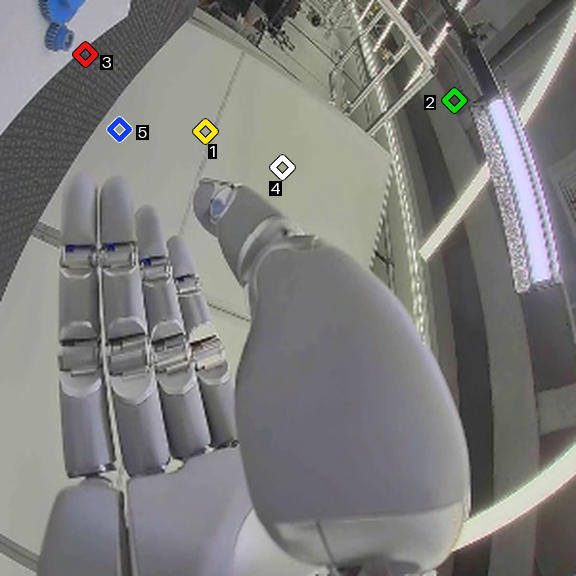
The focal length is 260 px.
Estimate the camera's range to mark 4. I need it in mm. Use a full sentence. From the viewpoint of this photo, mark 4 is 1208 mm away.
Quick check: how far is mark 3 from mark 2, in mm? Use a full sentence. The straight-line distance between mark 3 and mark 2 is 3544 mm.
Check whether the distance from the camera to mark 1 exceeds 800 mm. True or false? True
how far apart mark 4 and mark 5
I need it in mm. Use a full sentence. A string stretched from mark 4 to mark 5 would measure 775 mm.
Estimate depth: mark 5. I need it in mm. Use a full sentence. Mark 5 sits 900 mm from the camera.
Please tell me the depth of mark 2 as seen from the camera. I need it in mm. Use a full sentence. The distance from the camera to mark 2 is 2447 mm.
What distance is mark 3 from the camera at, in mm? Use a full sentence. From where the picture was taken, mark 3 is about 182 mm away.
